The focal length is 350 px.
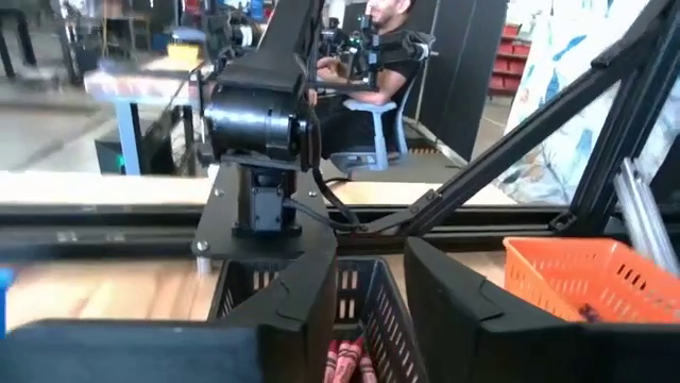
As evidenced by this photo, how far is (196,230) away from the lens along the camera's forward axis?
0.339 metres

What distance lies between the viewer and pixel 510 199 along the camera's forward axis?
0.514 metres

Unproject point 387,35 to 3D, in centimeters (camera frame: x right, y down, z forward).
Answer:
(17.1, -60.1, 130.1)

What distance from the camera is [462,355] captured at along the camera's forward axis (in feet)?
0.215

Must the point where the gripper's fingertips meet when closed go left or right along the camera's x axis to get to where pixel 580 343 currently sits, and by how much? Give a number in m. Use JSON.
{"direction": "right", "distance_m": 0.017}

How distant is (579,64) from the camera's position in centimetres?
194.6

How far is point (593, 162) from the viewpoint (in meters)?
0.371

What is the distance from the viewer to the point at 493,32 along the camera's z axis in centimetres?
319.7

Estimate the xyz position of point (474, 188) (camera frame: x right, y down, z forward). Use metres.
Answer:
(0.133, -0.005, 0.345)

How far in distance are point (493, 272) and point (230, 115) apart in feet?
0.930

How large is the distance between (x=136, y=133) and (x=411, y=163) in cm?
250.2

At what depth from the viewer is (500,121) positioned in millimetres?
4280

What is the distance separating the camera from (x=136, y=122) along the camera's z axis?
4.073 ft

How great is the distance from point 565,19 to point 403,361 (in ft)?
8.453

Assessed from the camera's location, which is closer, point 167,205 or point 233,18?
point 167,205

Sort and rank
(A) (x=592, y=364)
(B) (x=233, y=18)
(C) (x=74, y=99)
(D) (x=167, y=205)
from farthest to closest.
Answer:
(C) (x=74, y=99), (B) (x=233, y=18), (D) (x=167, y=205), (A) (x=592, y=364)

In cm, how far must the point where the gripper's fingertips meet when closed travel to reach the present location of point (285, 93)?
19.1

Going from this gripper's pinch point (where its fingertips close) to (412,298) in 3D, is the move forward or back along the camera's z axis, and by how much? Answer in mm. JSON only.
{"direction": "back", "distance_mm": 18}

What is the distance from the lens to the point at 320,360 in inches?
2.84

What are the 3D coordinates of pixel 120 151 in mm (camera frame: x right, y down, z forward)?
(-1033, -199, 1590)

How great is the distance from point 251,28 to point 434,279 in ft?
3.750

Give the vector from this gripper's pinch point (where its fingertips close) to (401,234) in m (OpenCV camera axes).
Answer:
(0.049, 0.021, 0.236)

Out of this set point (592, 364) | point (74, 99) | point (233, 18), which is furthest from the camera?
point (74, 99)

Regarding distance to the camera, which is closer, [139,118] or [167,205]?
[167,205]

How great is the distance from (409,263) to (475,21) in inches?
151.49

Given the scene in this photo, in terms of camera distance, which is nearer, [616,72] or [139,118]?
[616,72]

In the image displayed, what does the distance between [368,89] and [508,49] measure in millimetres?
4220
